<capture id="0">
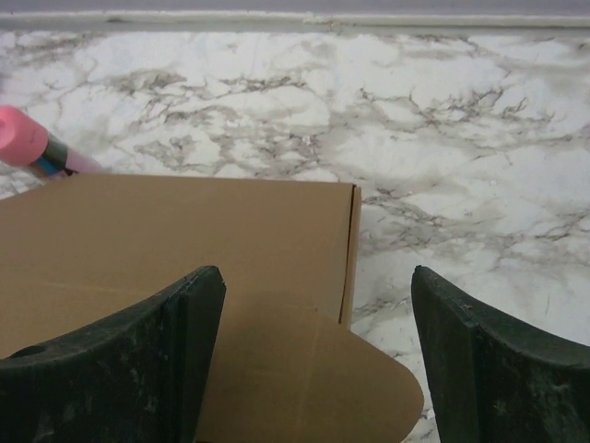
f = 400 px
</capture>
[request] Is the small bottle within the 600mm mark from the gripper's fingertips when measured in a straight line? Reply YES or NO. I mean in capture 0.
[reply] YES
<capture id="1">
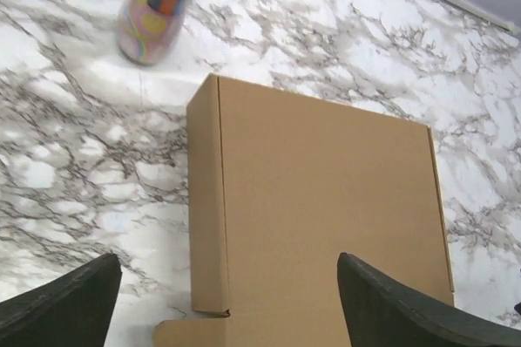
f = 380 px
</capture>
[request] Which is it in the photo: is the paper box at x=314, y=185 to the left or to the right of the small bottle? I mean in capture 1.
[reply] right
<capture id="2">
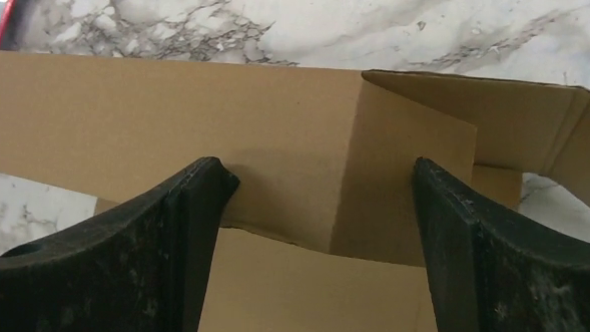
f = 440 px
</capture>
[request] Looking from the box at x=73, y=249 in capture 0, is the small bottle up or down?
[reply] up
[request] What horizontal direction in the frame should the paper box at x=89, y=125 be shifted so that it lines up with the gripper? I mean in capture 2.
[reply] right
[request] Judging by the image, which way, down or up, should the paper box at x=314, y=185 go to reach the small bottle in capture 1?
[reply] up
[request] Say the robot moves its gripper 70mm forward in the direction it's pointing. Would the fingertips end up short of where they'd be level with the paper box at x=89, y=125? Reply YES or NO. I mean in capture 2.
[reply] NO
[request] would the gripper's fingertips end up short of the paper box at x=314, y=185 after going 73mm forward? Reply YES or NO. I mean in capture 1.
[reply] YES
